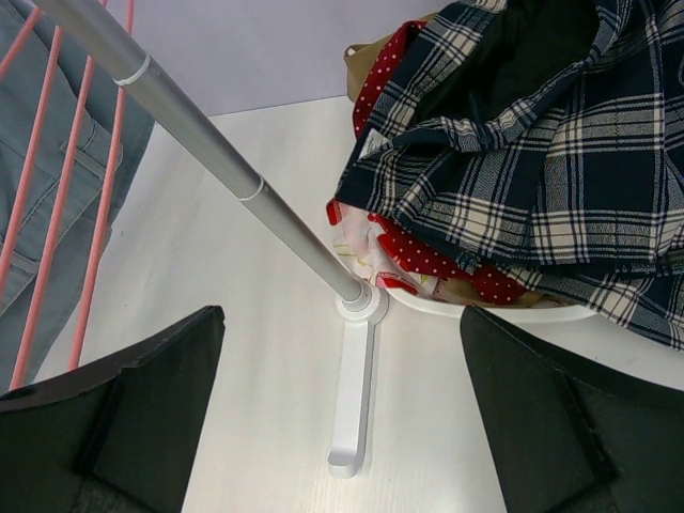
- I need the actual distance from point column 266, row 137 to point column 172, row 293, not the on-screen one.
- 28.8 cm
- Point column 172, row 293 closer than 30 cm to the lens? True or false?
- false
- What's the spatial distance between point column 188, row 165 and point column 202, row 335?
- 65.9 cm
